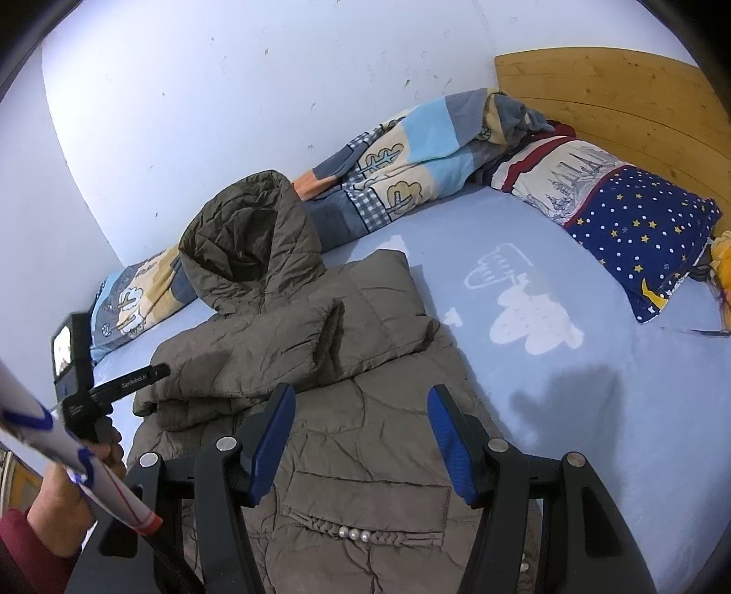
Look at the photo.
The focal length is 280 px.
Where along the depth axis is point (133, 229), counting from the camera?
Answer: 0.944 metres
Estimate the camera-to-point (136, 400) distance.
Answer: 0.362 metres
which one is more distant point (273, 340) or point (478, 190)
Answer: Point (478, 190)
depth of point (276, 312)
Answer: 0.361 metres
